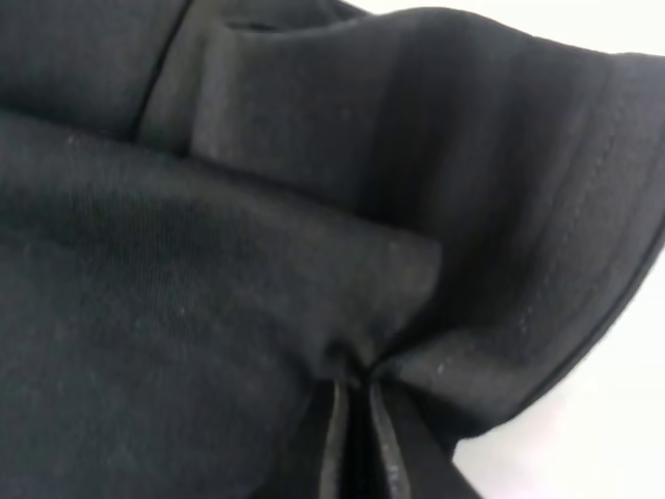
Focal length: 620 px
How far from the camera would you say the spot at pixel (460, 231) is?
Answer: 11.7 cm
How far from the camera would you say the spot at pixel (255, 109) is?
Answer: 11.9 cm
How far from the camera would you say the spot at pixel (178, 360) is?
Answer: 11.9 cm
